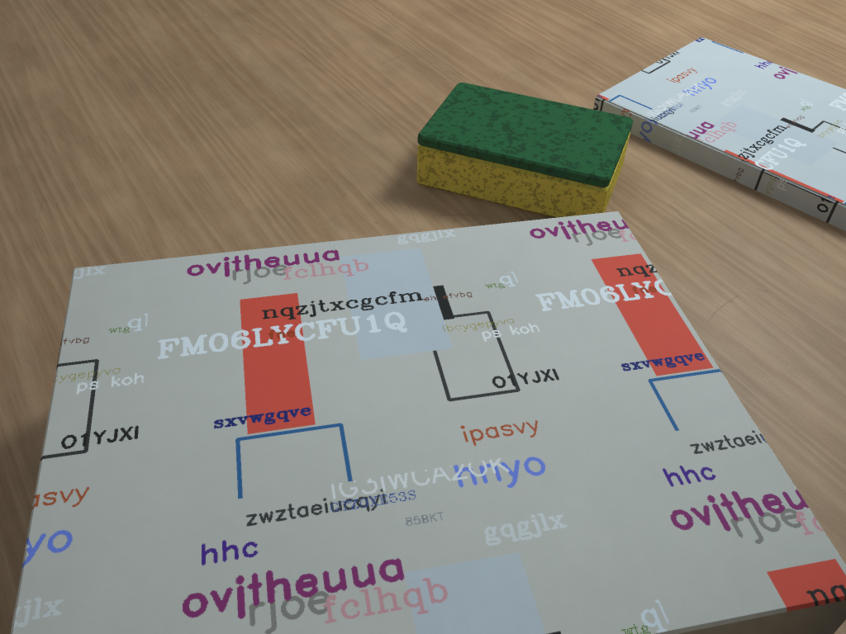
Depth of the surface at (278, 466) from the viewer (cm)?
22 cm
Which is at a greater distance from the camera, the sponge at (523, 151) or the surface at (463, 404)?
the sponge at (523, 151)
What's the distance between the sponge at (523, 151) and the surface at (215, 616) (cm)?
28 cm
